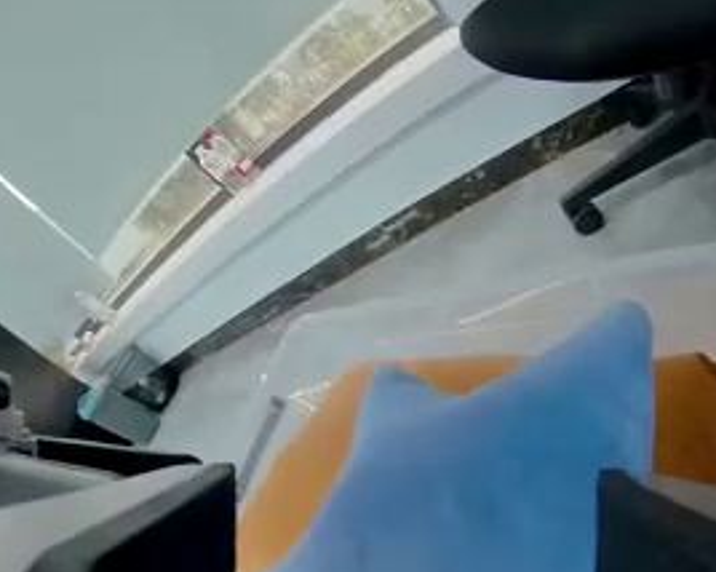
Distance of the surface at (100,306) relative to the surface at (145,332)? 0.44 m.
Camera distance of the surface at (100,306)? 1.81 m.
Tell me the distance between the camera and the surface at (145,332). 1.58 m.
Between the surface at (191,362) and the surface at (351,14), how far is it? 1.45 m.
